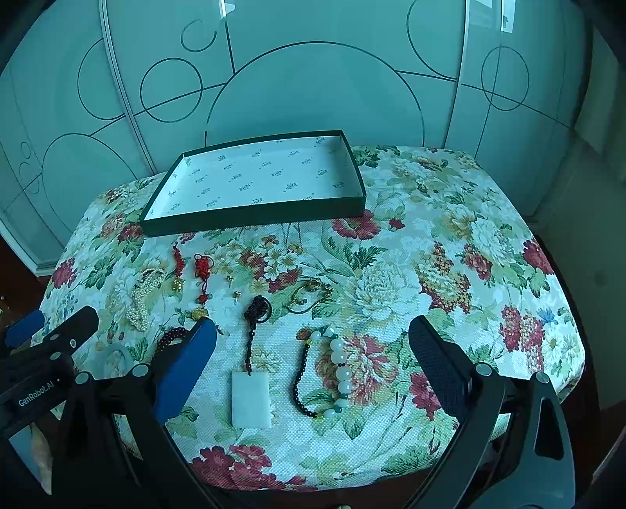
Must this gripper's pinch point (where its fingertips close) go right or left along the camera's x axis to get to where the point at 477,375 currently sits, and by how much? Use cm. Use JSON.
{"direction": "right", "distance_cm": 5.5}

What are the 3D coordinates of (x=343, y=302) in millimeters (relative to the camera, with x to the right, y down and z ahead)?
(31, 50, 241)

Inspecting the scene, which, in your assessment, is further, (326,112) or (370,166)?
(326,112)

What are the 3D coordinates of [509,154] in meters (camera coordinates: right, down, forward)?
(0.618, -0.308, 0.524)

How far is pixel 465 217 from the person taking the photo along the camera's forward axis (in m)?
0.310

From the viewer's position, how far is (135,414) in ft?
0.143

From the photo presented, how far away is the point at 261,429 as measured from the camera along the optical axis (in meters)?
0.165

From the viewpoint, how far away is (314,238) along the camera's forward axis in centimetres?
29.7

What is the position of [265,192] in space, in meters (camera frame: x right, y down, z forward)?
(-0.074, -0.094, 0.361)

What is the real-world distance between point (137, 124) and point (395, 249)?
58.1 centimetres

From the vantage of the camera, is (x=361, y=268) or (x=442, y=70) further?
(x=442, y=70)

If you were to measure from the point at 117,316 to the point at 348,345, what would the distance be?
293 millimetres

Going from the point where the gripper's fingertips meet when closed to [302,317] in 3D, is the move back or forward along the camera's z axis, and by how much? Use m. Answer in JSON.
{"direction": "forward", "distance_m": 0.104}

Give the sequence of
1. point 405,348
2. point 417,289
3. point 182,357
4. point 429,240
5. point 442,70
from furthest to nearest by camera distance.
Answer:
point 442,70 > point 429,240 > point 417,289 > point 405,348 > point 182,357

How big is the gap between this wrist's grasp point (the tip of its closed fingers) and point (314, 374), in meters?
0.099

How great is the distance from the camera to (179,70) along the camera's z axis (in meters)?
0.314

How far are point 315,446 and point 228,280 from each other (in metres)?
0.197

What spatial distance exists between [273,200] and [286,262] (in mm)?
115

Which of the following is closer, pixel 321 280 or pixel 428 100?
pixel 321 280

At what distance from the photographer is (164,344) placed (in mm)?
205

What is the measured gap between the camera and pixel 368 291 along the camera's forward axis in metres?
0.247

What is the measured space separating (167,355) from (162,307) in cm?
21.2

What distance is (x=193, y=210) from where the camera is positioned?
13.61 inches

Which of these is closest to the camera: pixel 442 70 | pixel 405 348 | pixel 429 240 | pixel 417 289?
pixel 405 348

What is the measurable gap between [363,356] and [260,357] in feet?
0.312

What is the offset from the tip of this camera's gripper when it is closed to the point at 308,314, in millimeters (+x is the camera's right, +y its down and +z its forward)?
(-6, 25, 105)

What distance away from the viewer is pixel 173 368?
69mm
